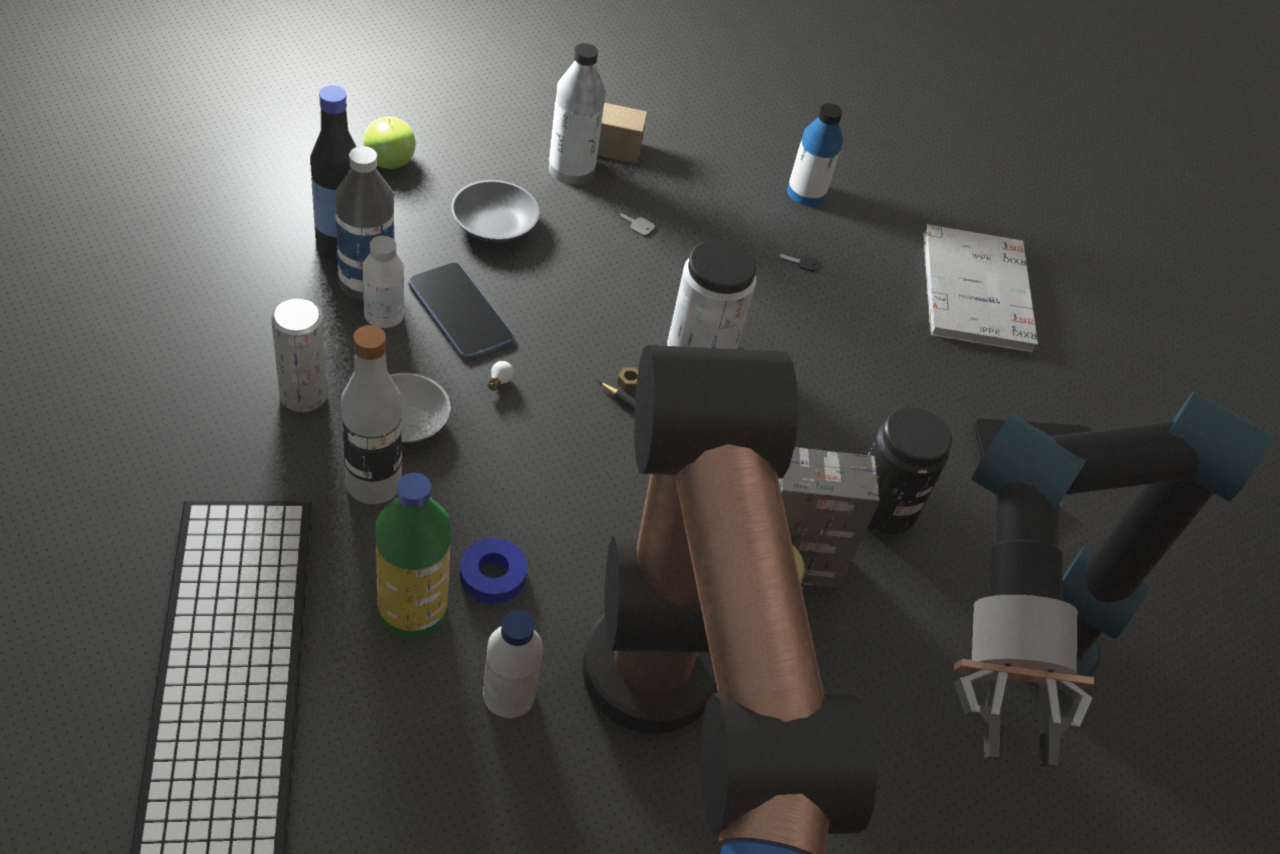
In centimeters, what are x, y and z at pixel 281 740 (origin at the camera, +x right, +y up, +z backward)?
(-33.1, -28.9, -121.4)

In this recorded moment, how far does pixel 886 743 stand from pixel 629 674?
10.71 inches

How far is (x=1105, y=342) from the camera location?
174.0cm

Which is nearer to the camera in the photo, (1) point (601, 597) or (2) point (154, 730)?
(2) point (154, 730)

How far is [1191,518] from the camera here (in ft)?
3.81

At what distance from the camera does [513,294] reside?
1.65 meters

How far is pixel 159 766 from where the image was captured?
1.18m

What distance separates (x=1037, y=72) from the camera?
213.0 cm

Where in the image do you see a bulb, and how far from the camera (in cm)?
(500, 374), 153.0 cm

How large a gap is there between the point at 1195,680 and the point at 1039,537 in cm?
48.3

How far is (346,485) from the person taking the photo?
141.9cm

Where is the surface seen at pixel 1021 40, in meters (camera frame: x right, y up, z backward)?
(0.634, 0.642, -2.185)

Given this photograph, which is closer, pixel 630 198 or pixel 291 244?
pixel 291 244

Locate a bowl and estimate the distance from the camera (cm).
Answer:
(495, 210), 173.4 cm

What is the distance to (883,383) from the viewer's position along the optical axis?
1.64 metres

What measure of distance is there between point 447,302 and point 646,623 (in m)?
0.60

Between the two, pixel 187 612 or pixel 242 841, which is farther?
pixel 187 612

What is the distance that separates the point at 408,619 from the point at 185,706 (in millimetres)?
219

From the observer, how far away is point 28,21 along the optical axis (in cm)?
185.7
